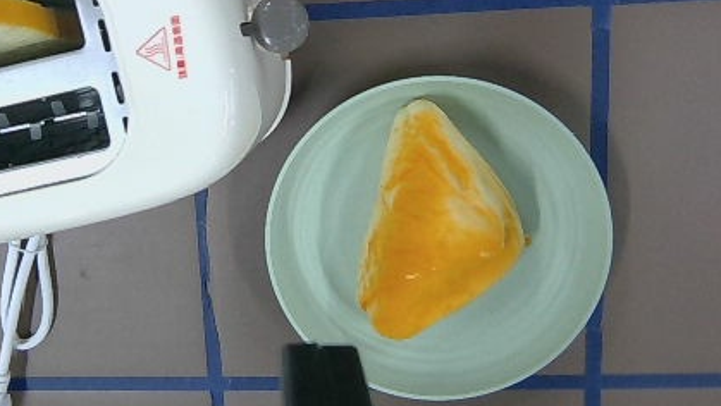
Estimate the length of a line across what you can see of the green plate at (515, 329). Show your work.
Actual size ≈ 20.0 cm
Opposite edges: (303, 139), (579, 332)
Size in the image = √((579 - 303)² + (332 - 139)²) = 337 px
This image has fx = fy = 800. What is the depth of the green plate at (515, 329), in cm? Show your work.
Distance = focal length · actual size / size in the image = 800 · 20.0 / 337 = 47.5 cm
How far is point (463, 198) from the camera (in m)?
0.44
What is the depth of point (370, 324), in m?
0.50
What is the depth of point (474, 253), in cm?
43.6
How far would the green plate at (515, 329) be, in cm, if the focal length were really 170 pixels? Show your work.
Distance = focal length · actual size / size in the image = 170 · 20.0 / 337 = 10.1 cm
